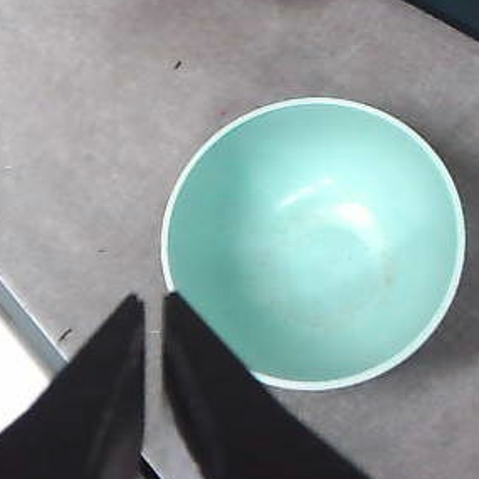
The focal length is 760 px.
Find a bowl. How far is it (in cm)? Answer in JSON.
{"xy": [313, 224], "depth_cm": 36.0}
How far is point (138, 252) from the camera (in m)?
0.389
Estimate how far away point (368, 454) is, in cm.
31.3
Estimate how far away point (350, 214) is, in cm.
35.6
